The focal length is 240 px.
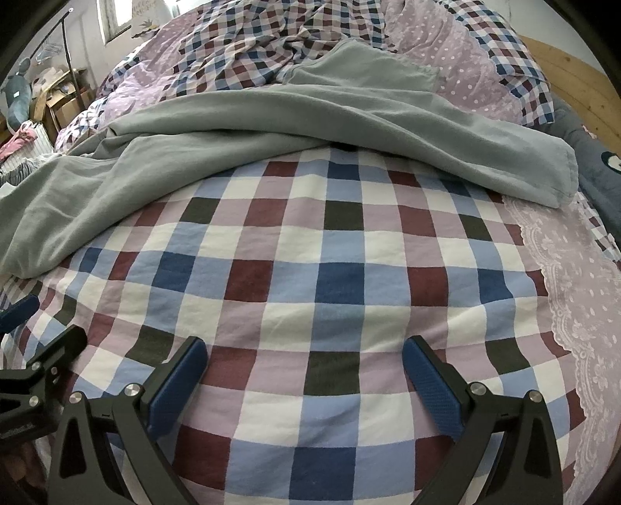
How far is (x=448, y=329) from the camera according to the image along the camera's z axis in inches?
4.05

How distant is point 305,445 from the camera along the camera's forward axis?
0.245ft

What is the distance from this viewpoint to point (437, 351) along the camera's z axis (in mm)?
98

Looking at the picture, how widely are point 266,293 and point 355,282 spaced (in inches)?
1.81

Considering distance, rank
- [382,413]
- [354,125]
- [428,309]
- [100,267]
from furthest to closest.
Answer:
[354,125], [100,267], [428,309], [382,413]

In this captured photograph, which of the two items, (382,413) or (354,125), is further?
(354,125)

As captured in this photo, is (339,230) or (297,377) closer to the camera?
(297,377)

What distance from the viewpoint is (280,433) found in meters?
0.077

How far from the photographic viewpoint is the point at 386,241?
5.34 inches

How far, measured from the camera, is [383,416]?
0.081 meters

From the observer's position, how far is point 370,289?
11.9cm

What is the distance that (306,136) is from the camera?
0.190 metres

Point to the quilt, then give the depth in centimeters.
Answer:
(333, 280), 12.3 centimeters

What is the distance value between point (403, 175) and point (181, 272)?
18.0cm

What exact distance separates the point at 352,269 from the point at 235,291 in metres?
0.063

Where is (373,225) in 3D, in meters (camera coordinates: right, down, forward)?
(0.042, -0.027, 0.143)

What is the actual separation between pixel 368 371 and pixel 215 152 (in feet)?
0.629

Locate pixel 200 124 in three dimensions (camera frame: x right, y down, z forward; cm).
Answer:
(-10.2, -14.0, 18.4)
